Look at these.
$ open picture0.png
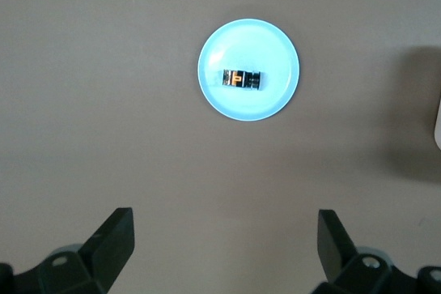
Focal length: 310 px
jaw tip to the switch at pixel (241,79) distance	41 cm.
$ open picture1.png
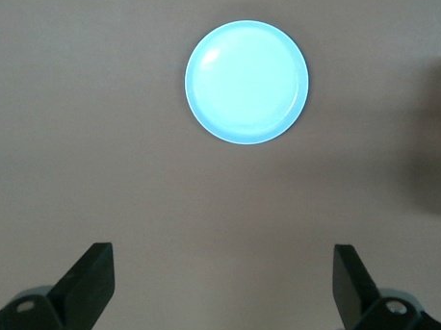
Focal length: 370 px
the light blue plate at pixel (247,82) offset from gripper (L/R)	1 cm to the right.
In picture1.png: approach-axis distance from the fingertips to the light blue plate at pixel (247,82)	42 cm.
